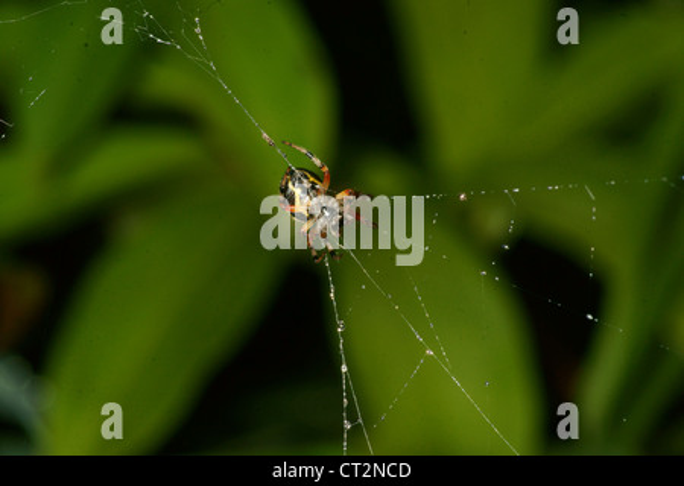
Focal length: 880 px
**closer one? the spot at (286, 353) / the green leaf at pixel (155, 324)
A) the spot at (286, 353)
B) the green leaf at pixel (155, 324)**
B) the green leaf at pixel (155, 324)

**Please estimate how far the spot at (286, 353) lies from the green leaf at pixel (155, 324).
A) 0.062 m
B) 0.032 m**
B) 0.032 m

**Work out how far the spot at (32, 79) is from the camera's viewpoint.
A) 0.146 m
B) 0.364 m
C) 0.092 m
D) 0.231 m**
A) 0.146 m

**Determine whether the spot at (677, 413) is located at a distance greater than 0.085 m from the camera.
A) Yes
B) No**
A) Yes

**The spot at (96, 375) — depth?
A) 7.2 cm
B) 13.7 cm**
B) 13.7 cm

